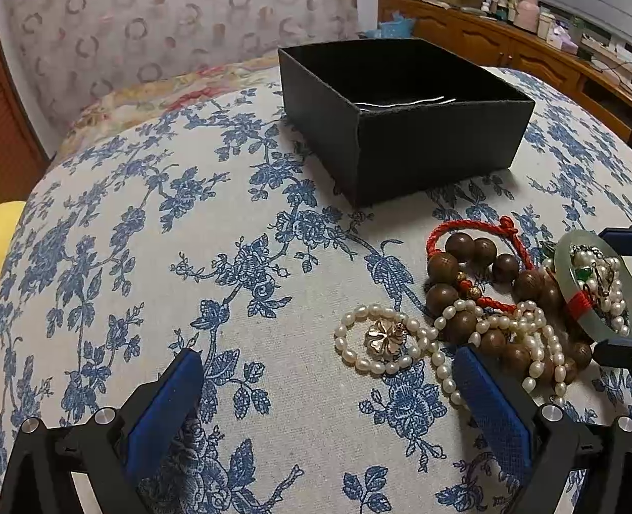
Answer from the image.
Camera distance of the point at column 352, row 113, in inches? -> Looks like 4.8 in.
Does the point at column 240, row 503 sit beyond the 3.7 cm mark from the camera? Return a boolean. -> true
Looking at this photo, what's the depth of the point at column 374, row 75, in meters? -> Around 0.224 m.
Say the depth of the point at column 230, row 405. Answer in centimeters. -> The point at column 230, row 405 sits about 10.6 cm away.
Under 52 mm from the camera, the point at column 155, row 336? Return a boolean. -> false
